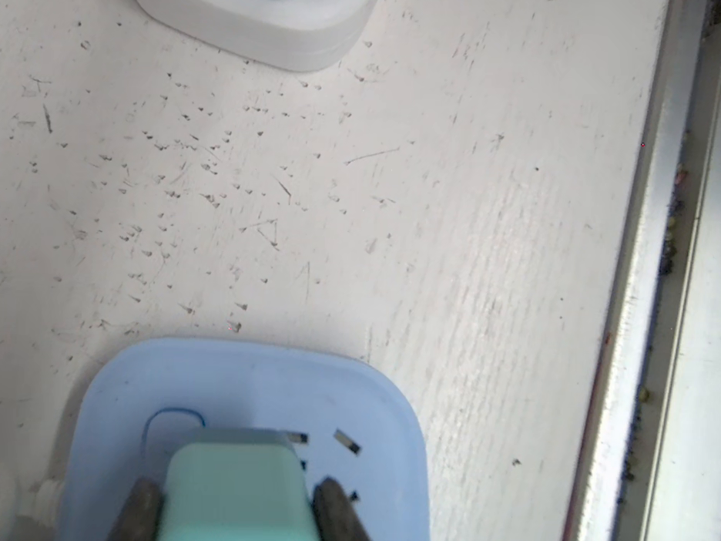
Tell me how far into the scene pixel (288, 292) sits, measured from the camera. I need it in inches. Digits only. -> 7.1
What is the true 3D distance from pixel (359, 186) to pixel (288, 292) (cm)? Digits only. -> 4.3
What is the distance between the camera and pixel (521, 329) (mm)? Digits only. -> 193
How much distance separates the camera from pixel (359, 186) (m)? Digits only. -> 0.189
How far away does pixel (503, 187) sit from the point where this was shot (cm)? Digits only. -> 19.8
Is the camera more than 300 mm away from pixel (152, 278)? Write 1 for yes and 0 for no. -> 0
